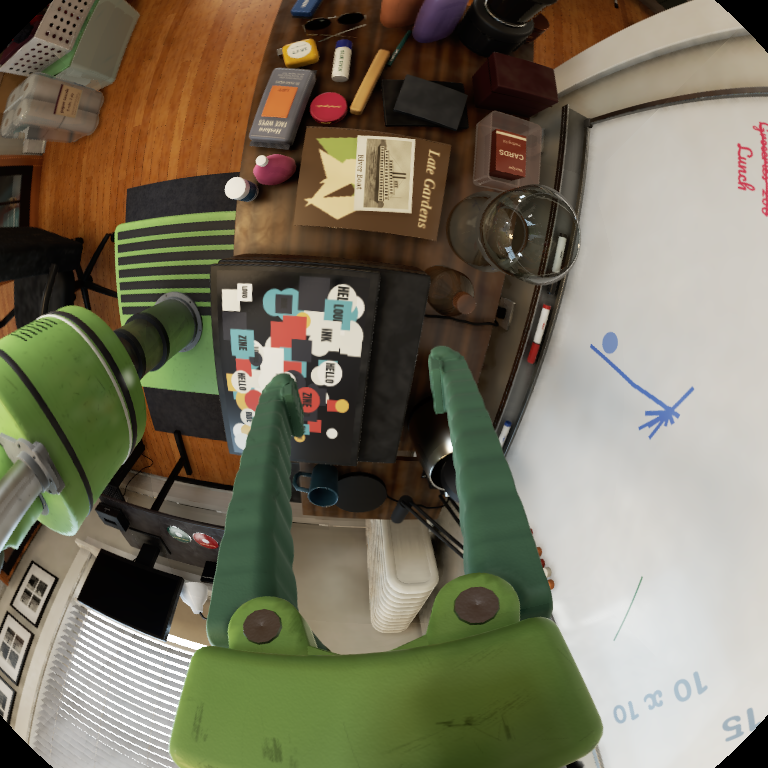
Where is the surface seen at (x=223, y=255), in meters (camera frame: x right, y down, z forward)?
(-0.445, -0.356, 0.715)

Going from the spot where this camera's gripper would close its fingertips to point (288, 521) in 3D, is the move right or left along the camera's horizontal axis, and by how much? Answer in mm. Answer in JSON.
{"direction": "left", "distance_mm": 24}

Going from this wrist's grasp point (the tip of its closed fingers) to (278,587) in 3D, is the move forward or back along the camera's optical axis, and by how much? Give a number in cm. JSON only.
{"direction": "back", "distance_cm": 16.6}

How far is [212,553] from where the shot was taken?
105.6 centimetres

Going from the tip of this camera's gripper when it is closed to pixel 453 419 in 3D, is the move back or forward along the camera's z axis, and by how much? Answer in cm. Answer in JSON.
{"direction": "back", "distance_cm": 9.8}

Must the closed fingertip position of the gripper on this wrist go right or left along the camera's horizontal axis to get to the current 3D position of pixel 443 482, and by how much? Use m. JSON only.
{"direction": "right", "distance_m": 0.120}

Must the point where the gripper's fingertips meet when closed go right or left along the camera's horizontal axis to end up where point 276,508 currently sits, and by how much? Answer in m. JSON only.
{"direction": "left", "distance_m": 0.023}

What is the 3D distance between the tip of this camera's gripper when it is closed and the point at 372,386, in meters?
0.33

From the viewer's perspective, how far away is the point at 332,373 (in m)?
0.52

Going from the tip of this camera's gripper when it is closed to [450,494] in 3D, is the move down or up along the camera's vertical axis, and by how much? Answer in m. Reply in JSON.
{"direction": "down", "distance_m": 0.190}

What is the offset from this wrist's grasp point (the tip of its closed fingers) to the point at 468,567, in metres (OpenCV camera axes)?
(0.036, 0.045, -0.168)

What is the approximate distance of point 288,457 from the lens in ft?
0.52

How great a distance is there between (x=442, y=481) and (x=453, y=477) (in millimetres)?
22

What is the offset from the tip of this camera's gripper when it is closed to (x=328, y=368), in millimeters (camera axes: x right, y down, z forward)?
(-79, -28, 279)

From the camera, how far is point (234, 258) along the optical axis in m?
0.45

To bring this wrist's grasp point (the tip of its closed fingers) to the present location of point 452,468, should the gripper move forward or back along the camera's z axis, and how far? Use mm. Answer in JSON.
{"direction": "forward", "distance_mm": 293}

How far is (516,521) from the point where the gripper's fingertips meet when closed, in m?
0.17

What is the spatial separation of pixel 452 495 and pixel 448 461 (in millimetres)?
70

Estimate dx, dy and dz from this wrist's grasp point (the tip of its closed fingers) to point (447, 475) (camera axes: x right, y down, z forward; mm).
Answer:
(128, 161, 284)
